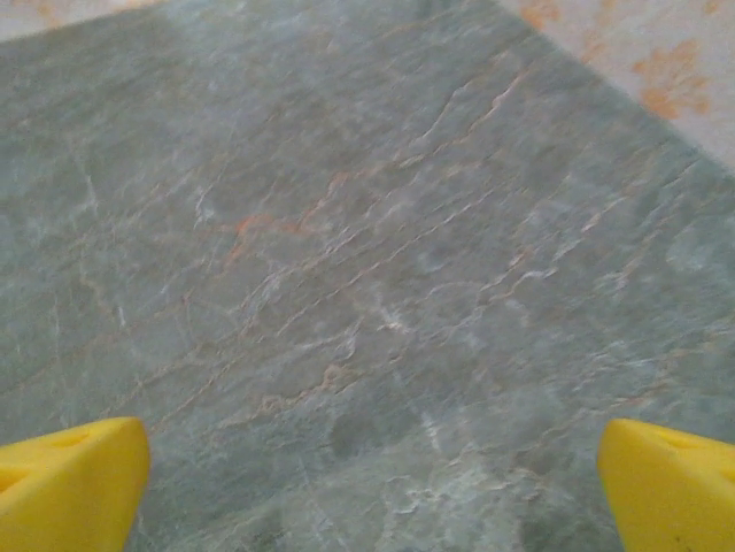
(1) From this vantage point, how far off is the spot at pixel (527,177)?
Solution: 20 centimeters
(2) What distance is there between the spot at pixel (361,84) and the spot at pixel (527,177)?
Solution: 11 centimeters
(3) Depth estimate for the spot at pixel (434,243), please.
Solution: 19 centimeters
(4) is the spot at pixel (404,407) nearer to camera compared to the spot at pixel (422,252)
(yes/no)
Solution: yes
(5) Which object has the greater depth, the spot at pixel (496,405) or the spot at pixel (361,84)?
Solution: the spot at pixel (361,84)
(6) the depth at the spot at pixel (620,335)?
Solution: 16 centimeters
